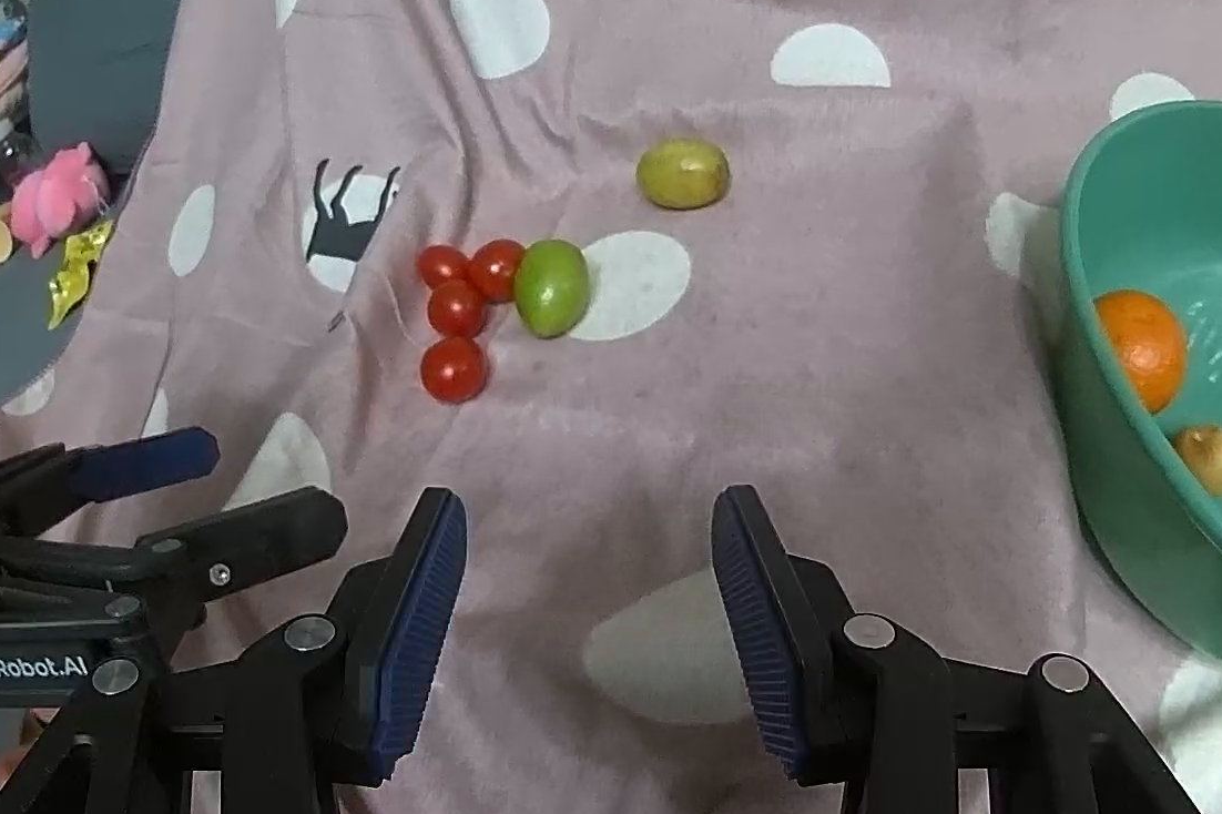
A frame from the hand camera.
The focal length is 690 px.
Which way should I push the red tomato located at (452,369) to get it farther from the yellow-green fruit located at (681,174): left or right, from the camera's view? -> left
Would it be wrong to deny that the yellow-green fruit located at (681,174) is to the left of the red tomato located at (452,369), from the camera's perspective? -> no
